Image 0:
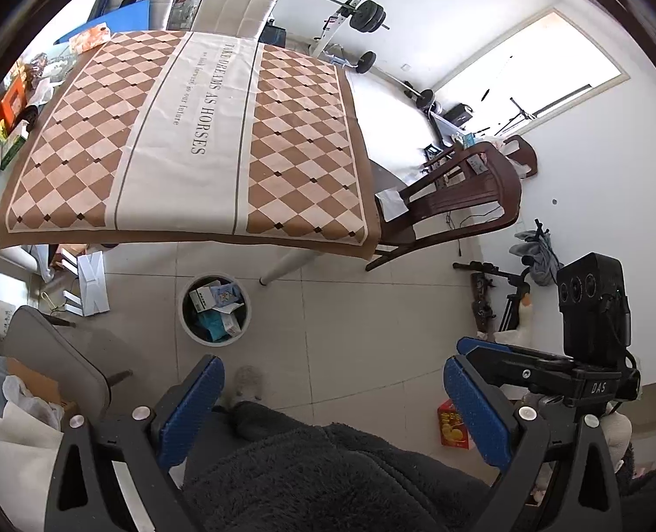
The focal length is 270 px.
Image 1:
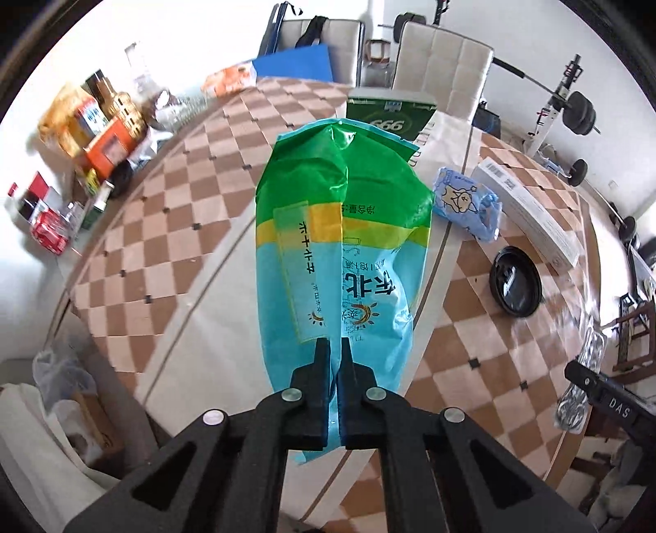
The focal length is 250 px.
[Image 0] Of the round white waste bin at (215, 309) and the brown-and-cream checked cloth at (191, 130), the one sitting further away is the round white waste bin.
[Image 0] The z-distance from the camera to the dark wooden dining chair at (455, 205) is one hundred six centimetres.
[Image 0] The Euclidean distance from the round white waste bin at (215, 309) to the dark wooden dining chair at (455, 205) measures one hundred five centimetres.
